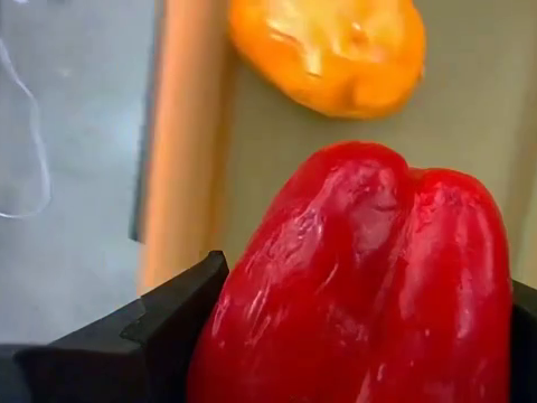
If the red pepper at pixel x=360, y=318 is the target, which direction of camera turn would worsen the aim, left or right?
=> left
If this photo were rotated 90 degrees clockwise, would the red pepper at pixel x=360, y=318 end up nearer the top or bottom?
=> bottom
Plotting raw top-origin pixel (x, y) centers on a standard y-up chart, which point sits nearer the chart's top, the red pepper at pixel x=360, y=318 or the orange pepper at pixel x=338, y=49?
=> the red pepper
